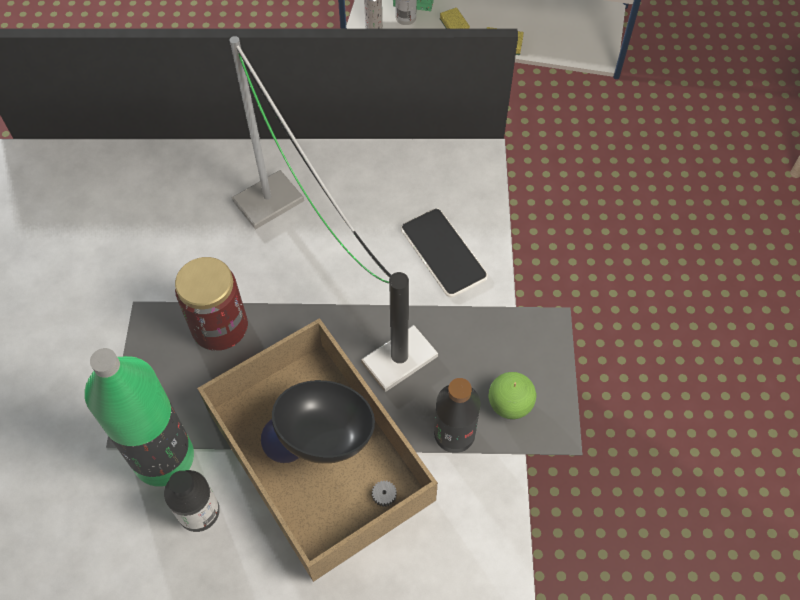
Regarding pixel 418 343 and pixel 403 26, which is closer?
pixel 418 343

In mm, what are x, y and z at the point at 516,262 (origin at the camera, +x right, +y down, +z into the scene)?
(305, -98, 2484)

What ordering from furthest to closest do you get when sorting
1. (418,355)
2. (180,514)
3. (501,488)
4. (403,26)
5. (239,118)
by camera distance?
(403,26)
(239,118)
(418,355)
(501,488)
(180,514)

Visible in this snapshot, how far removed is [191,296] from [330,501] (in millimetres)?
345

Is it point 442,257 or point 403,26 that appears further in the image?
point 403,26

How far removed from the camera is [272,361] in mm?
1382

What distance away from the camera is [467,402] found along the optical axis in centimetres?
124.6

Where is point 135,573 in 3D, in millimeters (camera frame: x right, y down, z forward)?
(-355, 367, 1272)

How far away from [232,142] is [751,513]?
141.5cm

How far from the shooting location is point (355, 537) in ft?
4.005

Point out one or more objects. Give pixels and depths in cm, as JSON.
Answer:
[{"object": "phone", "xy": [444, 252], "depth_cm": 151.7}]

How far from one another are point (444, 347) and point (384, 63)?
1.640ft

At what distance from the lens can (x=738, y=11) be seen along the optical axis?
2940mm

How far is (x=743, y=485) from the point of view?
2.178 m

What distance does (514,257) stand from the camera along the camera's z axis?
8.174 ft

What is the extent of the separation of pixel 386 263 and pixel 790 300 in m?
1.365

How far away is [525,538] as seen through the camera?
129.4 centimetres

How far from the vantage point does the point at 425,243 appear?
5.005ft
